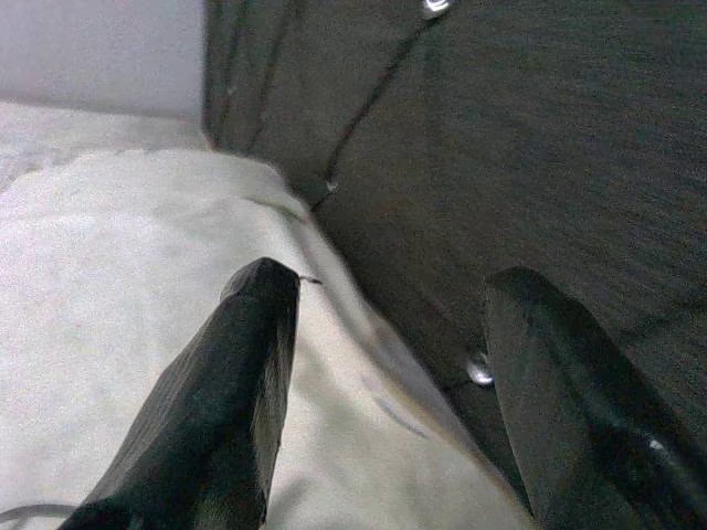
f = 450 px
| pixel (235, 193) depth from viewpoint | 15 inches |
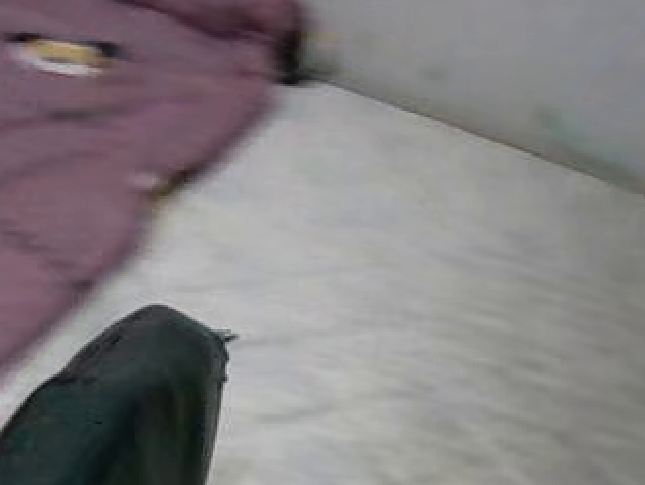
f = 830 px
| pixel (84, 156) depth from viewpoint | 35 inches |
